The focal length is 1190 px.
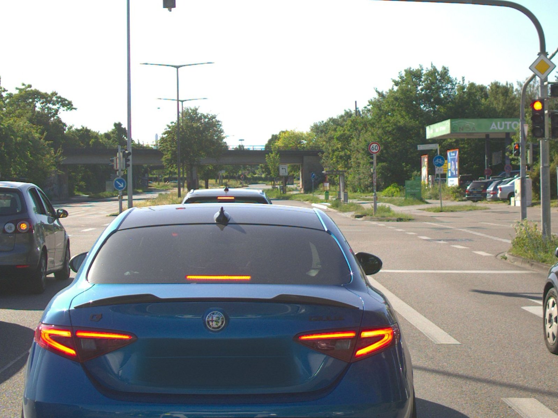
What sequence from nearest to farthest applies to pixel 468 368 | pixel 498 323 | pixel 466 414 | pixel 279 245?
1. pixel 279 245
2. pixel 466 414
3. pixel 468 368
4. pixel 498 323

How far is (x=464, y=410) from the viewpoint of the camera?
813 cm

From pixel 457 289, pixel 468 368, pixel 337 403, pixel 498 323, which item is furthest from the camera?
pixel 457 289

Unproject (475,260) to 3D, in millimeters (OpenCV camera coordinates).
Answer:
(4089, 1060, 24908)

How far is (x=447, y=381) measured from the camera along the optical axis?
31.2ft

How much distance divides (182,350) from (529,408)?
405 centimetres

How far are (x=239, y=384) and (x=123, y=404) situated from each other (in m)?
0.49

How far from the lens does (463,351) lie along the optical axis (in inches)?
443

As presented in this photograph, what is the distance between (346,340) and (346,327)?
5cm

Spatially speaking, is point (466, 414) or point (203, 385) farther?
point (466, 414)

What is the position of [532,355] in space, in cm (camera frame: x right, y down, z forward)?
(234, 135, 1109)

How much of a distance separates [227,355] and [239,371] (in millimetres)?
82

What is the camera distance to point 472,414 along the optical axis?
8069mm

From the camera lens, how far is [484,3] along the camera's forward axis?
2510 centimetres

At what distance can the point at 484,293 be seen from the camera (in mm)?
17526

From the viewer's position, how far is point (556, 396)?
8.85m

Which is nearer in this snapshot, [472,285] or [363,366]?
[363,366]

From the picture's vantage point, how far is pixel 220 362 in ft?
16.6

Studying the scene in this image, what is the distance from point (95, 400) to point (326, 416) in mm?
975

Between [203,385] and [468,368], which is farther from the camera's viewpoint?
[468,368]

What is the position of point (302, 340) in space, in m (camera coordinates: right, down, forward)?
(0.10, 0.55, 5.01)

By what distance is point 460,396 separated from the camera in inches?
346

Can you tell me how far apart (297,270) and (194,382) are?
770 millimetres
